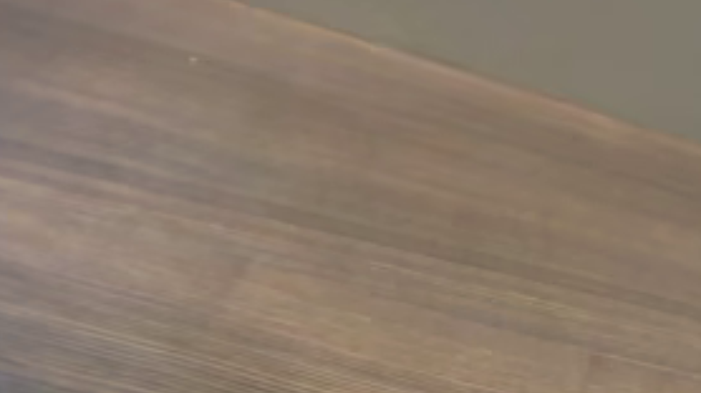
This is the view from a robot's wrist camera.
whats closer to the camera pixel (334, 303) or pixel (195, 51)
Pixel (334, 303).
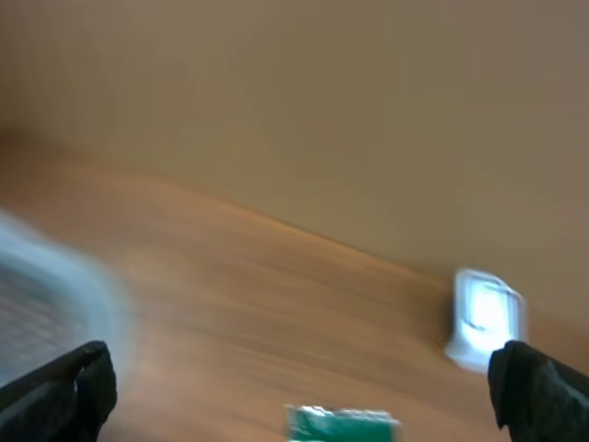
whats closer to the camera pixel (166, 285) or pixel (396, 80)
Pixel (396, 80).
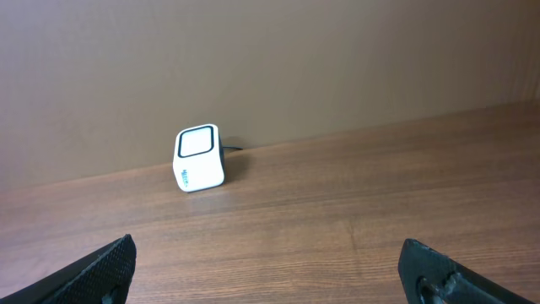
whats closer to the camera pixel (71, 19) or pixel (338, 191)
Pixel (338, 191).
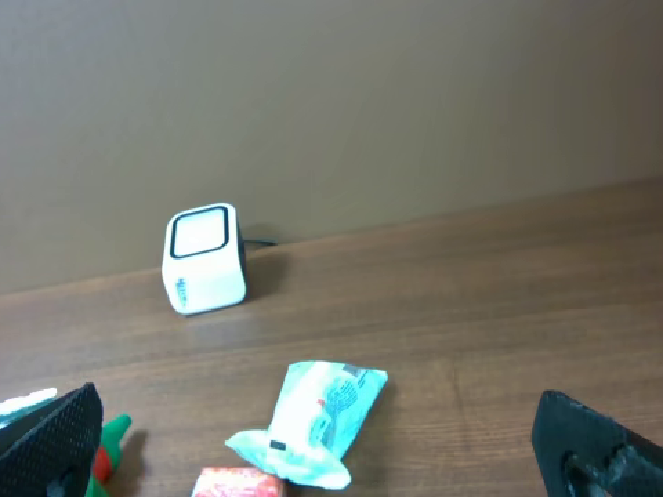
whats closer to the camera pixel (267, 457) or pixel (203, 308)
Pixel (267, 457).
